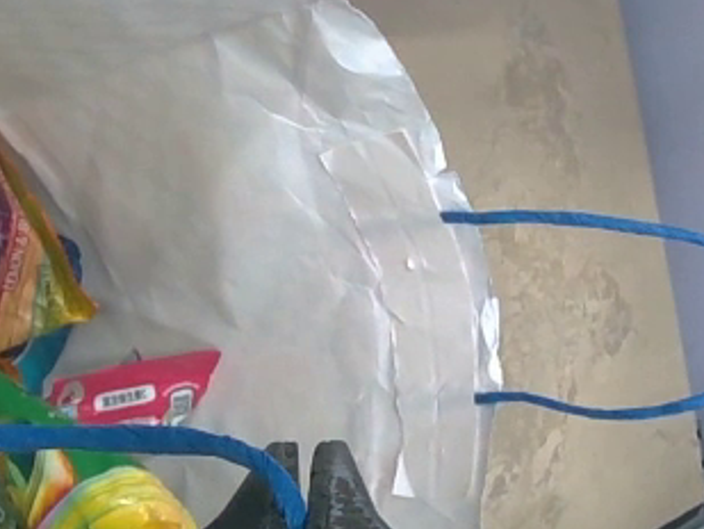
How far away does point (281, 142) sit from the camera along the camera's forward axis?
0.35 metres

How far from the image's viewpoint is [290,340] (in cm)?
40.1

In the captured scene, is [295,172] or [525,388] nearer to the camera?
[295,172]

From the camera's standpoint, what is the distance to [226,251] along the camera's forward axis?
1.300 ft

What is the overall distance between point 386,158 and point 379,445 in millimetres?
116

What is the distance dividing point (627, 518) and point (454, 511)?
47.8 centimetres

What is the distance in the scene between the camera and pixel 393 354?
0.37m

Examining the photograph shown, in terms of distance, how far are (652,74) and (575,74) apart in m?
0.13

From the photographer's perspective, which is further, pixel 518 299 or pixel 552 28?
pixel 552 28

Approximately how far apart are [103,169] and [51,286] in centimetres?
5.8

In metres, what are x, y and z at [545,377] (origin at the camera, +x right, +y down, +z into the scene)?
(0.156, 0.091, 0.712)

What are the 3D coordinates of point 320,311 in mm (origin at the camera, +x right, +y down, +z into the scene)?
(-14, 21, 389)

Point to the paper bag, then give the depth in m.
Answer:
(233,96), 0.344 m

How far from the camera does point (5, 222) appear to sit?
15.09 inches

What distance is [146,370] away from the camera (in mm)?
408

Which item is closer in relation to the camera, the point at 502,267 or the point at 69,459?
the point at 69,459

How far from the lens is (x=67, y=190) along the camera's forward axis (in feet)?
1.39

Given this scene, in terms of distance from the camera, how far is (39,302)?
388 millimetres
